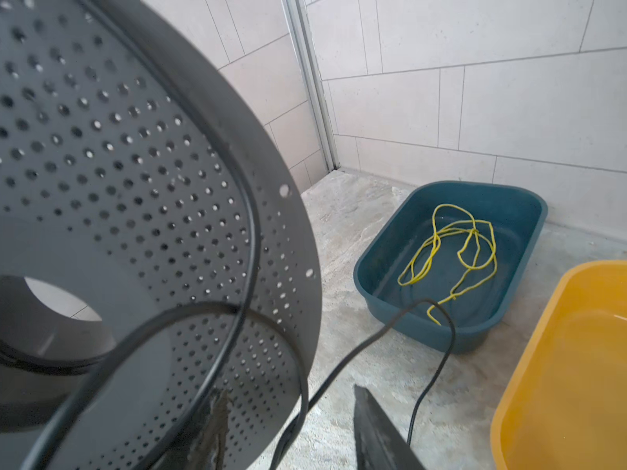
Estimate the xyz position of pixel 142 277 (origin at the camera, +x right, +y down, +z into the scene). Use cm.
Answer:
(-4.8, 1.1, 7.0)

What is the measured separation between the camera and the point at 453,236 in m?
0.434

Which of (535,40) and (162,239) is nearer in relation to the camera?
(162,239)

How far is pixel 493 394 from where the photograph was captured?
0.275m

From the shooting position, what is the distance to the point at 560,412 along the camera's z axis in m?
0.250

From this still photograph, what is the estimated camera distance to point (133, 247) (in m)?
0.067

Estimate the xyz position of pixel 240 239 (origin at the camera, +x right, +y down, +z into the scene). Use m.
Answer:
(-0.023, 0.002, 0.079)

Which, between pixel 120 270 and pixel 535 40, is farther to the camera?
pixel 535 40

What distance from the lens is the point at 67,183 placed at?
58mm

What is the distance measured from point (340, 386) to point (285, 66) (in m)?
0.627

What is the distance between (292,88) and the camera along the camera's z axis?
0.656m

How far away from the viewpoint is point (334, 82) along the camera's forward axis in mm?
632

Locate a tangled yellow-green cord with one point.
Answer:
(472, 231)

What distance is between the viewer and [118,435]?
0.079 meters

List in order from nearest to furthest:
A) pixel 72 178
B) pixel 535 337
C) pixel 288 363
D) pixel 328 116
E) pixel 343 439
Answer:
1. pixel 72 178
2. pixel 288 363
3. pixel 535 337
4. pixel 343 439
5. pixel 328 116

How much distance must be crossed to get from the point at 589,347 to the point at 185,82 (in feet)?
1.310

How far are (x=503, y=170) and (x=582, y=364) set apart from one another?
0.281 meters

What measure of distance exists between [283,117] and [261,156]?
64.3cm
